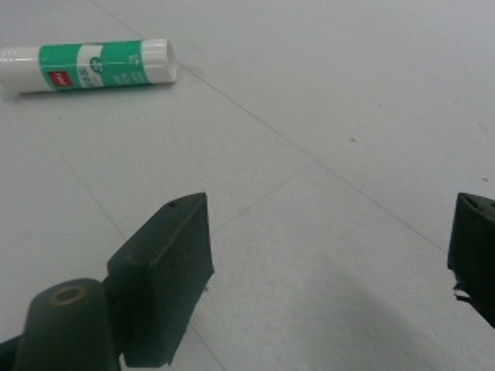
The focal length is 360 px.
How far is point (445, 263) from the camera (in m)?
0.14
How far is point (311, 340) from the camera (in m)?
0.13
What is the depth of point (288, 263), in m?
0.14
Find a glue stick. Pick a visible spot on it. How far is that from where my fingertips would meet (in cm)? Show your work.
Where the fingertips would meet: pixel (326, 216), depth: about 11.2 cm
Glue stick: pixel (107, 64), depth: about 20.2 cm
Forward = object depth - fingertip depth = 20.2 - 11.2 = 9.0 cm
Right of the fingertips: about -11.8 cm
Down from the fingertips: about -8.2 cm
Distance = sqrt(forward^2 + right^2 + down^2) = sqrt(9.0^2 + (-11.8)^2 + (-8.2)^2) = 17.0 cm
